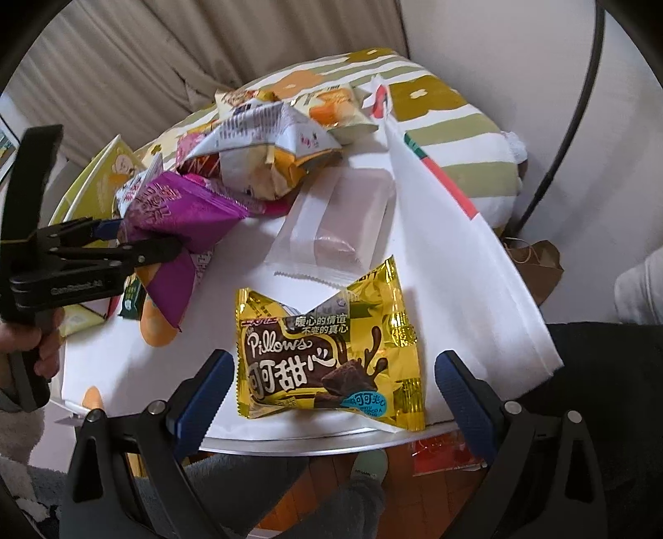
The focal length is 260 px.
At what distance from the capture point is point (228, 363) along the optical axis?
0.101 metres

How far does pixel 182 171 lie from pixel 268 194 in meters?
0.074

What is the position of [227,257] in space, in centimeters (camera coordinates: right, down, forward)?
(-9.2, -2.3, 21.4)

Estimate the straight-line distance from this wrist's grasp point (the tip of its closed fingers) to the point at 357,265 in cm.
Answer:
5.9

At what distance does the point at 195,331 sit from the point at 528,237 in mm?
819

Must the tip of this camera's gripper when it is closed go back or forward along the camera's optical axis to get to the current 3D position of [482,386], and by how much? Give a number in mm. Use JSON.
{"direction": "back", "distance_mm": 55}

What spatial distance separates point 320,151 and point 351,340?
0.443 feet

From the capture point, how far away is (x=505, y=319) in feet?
0.280

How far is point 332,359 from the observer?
115 mm

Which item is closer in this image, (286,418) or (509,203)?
(286,418)

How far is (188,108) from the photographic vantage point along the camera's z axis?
1008 mm

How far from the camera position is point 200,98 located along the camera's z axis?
3.122ft

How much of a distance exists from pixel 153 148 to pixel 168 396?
4.120ft

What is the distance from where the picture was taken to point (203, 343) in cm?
18.4

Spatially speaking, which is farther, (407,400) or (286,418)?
(286,418)

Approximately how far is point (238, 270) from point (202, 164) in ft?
0.303

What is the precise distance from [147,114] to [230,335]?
1674 mm

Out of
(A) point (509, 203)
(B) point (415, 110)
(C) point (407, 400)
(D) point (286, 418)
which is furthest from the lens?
(B) point (415, 110)

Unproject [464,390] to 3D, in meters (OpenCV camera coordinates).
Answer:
(0.049, 0.039, 0.077)

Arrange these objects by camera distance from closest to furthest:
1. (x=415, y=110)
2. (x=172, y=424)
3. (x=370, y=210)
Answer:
(x=172, y=424), (x=370, y=210), (x=415, y=110)

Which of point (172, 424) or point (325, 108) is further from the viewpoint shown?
point (325, 108)

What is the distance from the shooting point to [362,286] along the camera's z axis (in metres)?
0.123

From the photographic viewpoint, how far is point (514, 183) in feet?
1.322

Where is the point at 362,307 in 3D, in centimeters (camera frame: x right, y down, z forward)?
(1.5, 1.2, 12.0)

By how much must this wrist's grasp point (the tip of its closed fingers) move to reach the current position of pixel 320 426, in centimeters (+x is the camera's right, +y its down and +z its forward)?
(-0.7, 4.8, 0.4)

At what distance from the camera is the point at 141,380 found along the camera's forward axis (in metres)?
0.186

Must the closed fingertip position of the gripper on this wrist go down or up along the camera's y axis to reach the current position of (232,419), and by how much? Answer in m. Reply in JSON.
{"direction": "down", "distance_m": 0.059}
